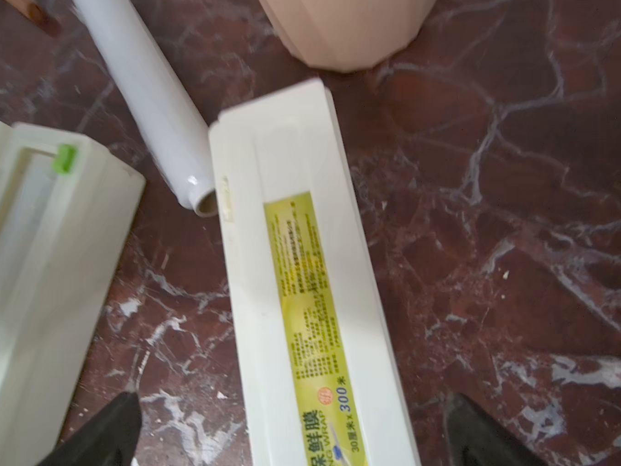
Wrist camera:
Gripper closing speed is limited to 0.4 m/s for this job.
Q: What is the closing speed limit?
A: 0.4 m/s
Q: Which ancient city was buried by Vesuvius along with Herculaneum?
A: Pompeii
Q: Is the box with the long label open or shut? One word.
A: Shut
Q: Tell me how far it is between the point at <323, 373> and the pale glossy roll at <144, 89>. Roughly is fine.
A: about 11 inches
Q: Say how far the point at <149, 126> is from the yellow-green label at <311, 315>. Roughly is fine.
A: about 9 inches
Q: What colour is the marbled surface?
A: Dark reddish brown with pale veins
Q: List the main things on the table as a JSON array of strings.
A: ["white box with a label", "white roll", "white case with a green tab", "pale pink container"]
Q: What distance separates the point at <356, 97> from the camera? Roughly is fine.
A: about 12 inches
Q: How far away from the viewer does the pale glossy roll at <144, 89> sit? Roughly is fine.
A: about 11 inches
